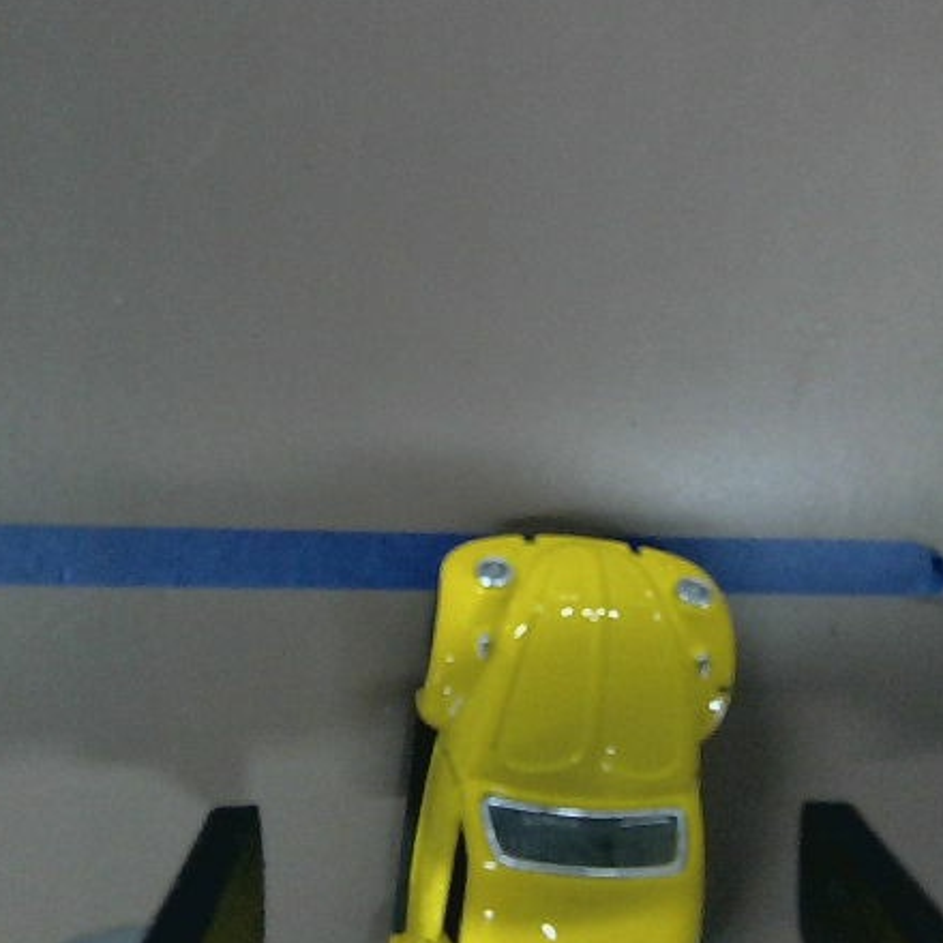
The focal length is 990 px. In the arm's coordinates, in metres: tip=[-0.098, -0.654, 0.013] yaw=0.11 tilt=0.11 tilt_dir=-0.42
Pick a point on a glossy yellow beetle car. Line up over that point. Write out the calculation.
Glossy yellow beetle car: at (579, 671)
Spot straight below the gripper: (536, 826)
Gap right in the picture ≈ 0.004 m
Gap up in the picture ≈ 0.031 m
Picture right, in the arm's axes = (cos(yaw), sin(yaw)) = (cos(0.11), sin(0.11)) = (0.994, 0.110)
Picture up, in the arm's axes = (-sin(yaw), cos(yaw)) = (-0.110, 0.994)
Move = gap right × picture right + gap up × picture up = 0.004 × (0.994, 0.110) + 0.031 × (-0.110, 0.994) = (0.001, 0.031) m
Target = tip + move = (-0.098, -0.654) + (0.001, 0.031) = (-0.097, -0.623) m
Length of the move = √(0.001² + 0.031²) = 0.031 m
Lined up to begin with (within 0.02 m)? 0.031 ≥ 0.02, so no
